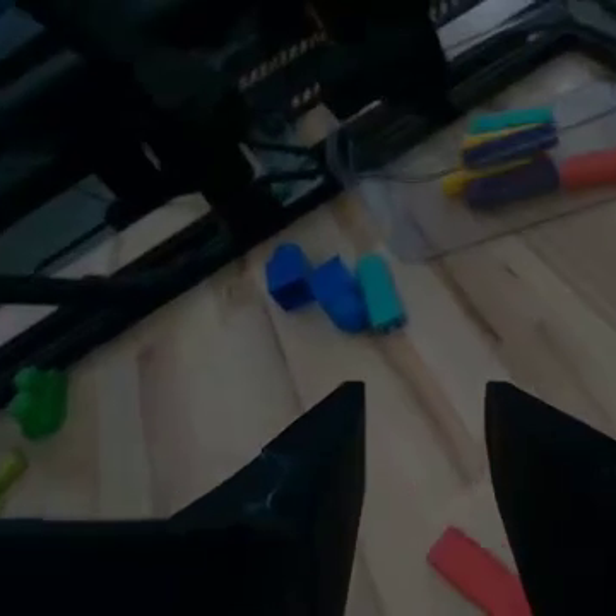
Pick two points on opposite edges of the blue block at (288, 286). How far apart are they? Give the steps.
True size ≈ 6.0 cm
Edge pixels: (286, 243), (290, 310)
Size in pixels = √((290 − 286)² + (310 − 243)²) = 67 px
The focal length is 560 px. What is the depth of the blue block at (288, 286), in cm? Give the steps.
Depth = focal length × true size ÷ size in pixels = 560 × 6.0 ÷ 67 = 50.1 cm
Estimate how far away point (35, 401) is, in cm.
50.1
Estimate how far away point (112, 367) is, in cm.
53.9
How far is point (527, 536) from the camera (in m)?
0.085
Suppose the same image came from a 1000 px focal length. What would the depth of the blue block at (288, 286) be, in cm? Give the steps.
Depth = focal length × true size ÷ size in pixels = 1000 × 6.0 ÷ 67 = 89.6 cm
